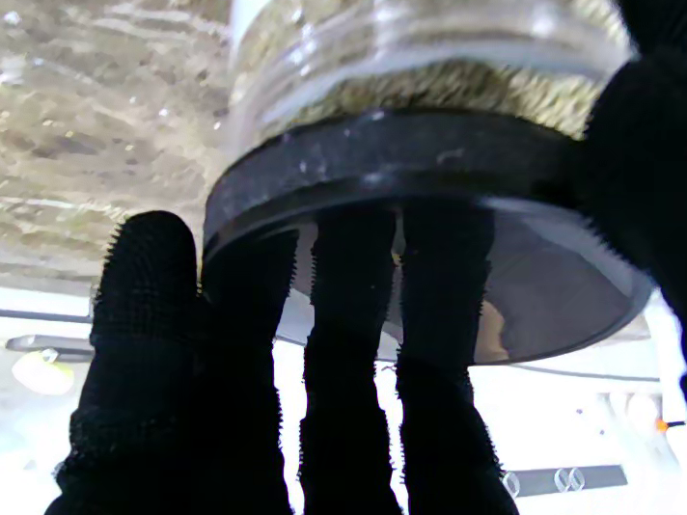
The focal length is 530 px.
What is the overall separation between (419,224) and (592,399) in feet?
2.82

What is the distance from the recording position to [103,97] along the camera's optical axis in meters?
0.23

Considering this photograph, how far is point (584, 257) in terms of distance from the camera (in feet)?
0.29

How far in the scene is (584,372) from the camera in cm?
83.6

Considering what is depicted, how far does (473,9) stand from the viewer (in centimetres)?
8.1

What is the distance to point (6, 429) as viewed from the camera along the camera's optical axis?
1.390ft

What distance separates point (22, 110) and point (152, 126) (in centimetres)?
5.2

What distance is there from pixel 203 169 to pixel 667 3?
0.738 feet

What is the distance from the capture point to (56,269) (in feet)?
1.40

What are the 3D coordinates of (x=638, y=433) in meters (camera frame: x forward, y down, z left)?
(0.838, 0.291, -0.488)

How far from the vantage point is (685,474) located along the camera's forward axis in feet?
2.81

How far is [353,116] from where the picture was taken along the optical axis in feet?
0.27

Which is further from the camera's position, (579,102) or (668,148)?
(579,102)

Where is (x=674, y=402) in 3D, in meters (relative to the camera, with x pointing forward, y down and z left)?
(0.932, 0.267, -0.610)

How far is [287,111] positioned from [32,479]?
0.45m

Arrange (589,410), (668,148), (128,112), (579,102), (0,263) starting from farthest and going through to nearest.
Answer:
1. (589,410)
2. (0,263)
3. (128,112)
4. (579,102)
5. (668,148)

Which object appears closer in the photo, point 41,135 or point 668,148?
point 668,148

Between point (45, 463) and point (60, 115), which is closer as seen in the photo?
point (60, 115)

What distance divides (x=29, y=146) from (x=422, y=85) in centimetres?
24.2

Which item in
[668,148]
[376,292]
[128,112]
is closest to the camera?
[668,148]

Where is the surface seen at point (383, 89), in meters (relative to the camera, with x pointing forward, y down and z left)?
(0.081, -0.025, -0.006)

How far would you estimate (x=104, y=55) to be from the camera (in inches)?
7.97

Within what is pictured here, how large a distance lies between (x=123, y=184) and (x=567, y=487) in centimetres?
69.1
